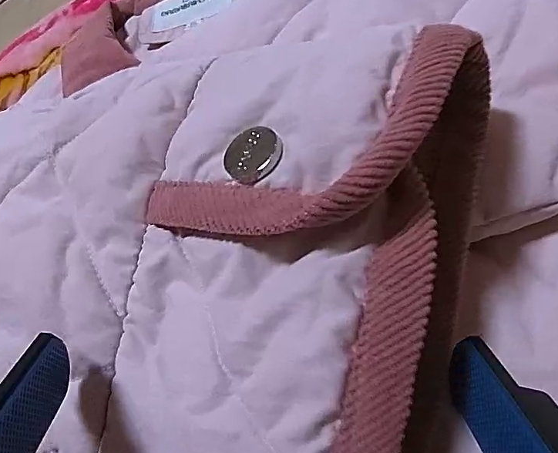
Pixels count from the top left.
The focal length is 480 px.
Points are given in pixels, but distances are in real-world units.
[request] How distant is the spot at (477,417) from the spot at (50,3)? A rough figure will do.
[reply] 1.04 m
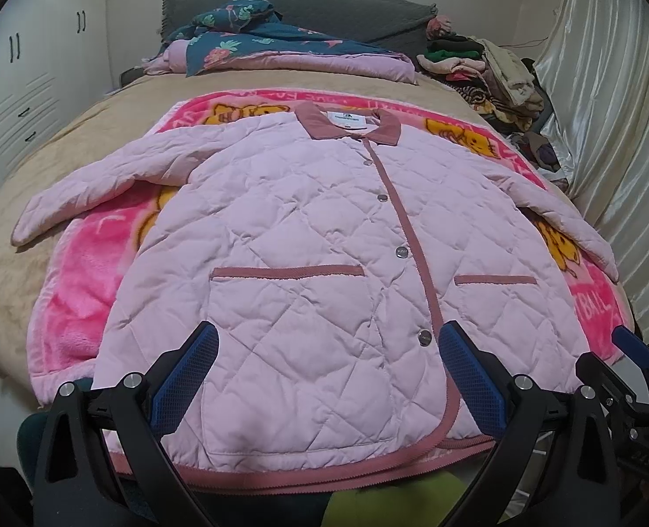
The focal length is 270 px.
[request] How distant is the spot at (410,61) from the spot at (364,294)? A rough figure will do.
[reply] 1.54 m
